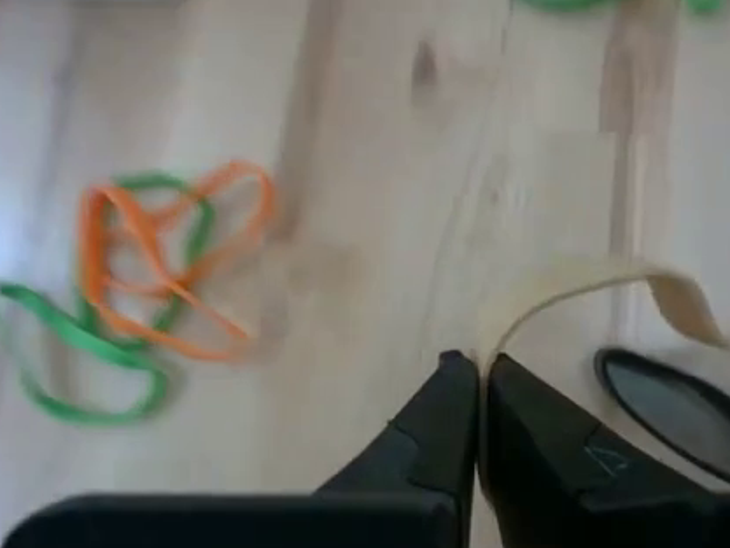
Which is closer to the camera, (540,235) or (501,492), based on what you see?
(501,492)

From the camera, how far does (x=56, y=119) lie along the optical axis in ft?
0.761

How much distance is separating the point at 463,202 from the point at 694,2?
103mm

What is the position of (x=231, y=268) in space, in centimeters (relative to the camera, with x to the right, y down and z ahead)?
(-4.5, -0.2, 20.1)

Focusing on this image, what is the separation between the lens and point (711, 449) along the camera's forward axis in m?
0.151

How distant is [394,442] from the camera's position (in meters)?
0.069

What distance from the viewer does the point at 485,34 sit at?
19.4 cm

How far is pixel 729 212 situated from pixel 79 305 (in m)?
0.220

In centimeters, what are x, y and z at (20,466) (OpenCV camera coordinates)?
(-11.8, 6.7, 20.8)

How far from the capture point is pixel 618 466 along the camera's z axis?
0.060 meters

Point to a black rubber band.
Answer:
(681, 415)

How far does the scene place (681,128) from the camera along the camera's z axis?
0.172 m

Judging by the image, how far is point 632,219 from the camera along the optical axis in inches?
6.71

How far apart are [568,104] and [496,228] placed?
4.9 cm

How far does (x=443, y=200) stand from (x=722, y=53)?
103 millimetres

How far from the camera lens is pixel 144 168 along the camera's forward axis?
0.218 m

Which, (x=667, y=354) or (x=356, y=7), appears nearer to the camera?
(x=667, y=354)

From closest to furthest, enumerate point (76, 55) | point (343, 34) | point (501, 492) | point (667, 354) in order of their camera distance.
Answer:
1. point (501, 492)
2. point (667, 354)
3. point (343, 34)
4. point (76, 55)
